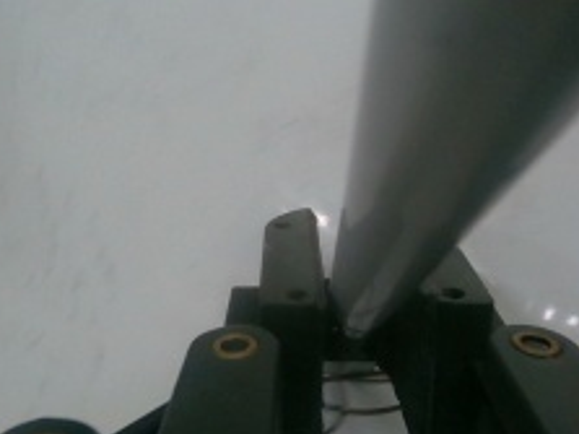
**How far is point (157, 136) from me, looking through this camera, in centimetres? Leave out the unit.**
17.0

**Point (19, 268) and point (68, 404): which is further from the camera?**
point (19, 268)

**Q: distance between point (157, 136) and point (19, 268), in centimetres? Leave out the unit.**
6.3

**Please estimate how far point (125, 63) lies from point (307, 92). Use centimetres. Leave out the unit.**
7.3

